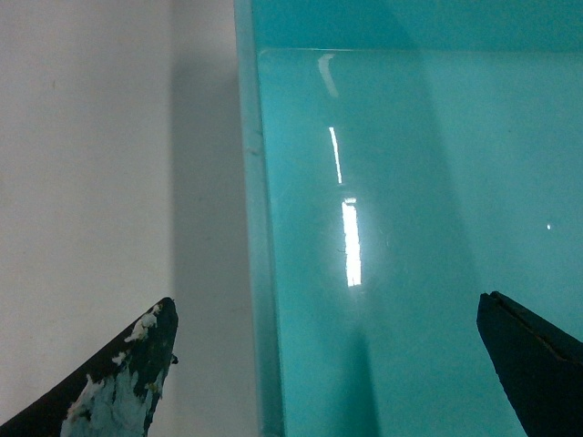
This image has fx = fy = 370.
Query: Please compare the spot at pixel x=328, y=262 and the spot at pixel x=138, y=353 and say which is nearer to the camera. Answer in a sentence.
Result: Of the spot at pixel x=328, y=262 and the spot at pixel x=138, y=353, the camera is closer to the spot at pixel x=138, y=353.
Query: Please compare the spot at pixel x=233, y=354 and the spot at pixel x=537, y=243 and say which is nearer to the camera. Answer in a sentence.
Result: Of the spot at pixel x=233, y=354 and the spot at pixel x=537, y=243, the camera is closer to the spot at pixel x=233, y=354.
Query: Please compare the spot at pixel x=337, y=304 and the spot at pixel x=507, y=376 and say which is nearer to the camera. Answer in a sentence.
Result: Of the spot at pixel x=337, y=304 and the spot at pixel x=507, y=376, the camera is closer to the spot at pixel x=507, y=376.
Query: camera to the spot at pixel x=365, y=219 distance pls
Use meters. Answer in a sentence.
Result: The spot at pixel x=365, y=219 lies at roughly 0.174 m from the camera.
Query: How far is it from the spot at pixel x=233, y=354 over to the spot at pixel x=365, y=219, in meters? Answer in a sentence.
Result: In the real scene, the spot at pixel x=233, y=354 and the spot at pixel x=365, y=219 are separated by 0.084 m, point to point.
